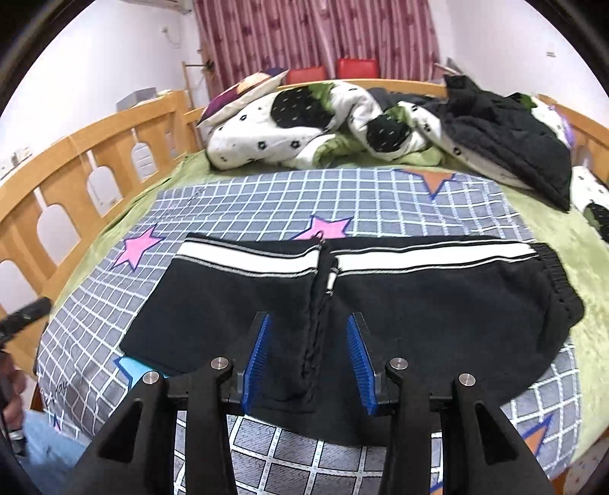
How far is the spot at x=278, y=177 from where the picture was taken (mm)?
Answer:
573 mm
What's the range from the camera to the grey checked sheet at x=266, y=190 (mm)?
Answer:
554 mm
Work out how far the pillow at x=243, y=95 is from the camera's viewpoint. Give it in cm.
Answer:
60.7 cm
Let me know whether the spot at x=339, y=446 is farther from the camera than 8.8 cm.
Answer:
Yes
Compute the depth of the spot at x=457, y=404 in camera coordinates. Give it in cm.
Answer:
5.4 cm
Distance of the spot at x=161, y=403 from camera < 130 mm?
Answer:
Yes
